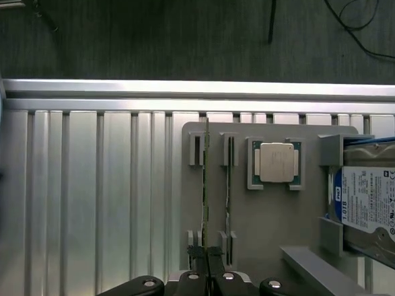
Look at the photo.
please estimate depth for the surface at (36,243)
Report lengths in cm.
approx. 29.4 cm

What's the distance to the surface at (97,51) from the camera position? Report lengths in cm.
approx. 115.6 cm

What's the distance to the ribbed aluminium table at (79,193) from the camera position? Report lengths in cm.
approx. 29.9 cm

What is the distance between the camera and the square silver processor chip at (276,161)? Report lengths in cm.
approx. 29.3 cm

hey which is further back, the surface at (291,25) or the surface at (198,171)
the surface at (291,25)

